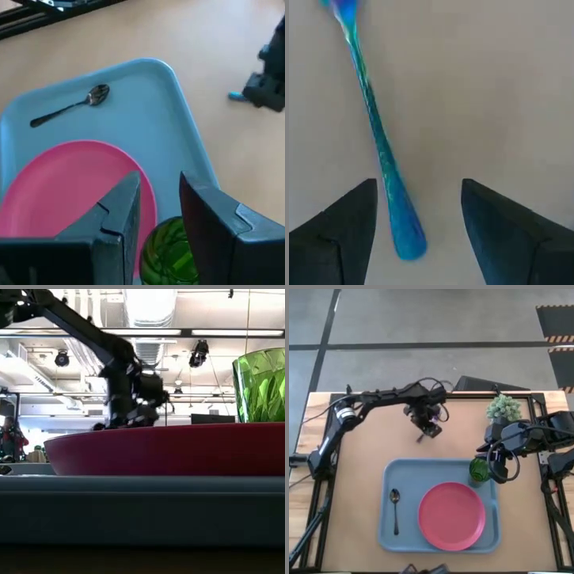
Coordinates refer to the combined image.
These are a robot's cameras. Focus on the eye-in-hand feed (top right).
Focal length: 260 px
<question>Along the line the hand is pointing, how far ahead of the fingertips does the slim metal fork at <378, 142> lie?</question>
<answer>0.6 in.</answer>
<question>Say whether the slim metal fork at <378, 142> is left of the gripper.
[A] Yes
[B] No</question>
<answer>[A] Yes</answer>
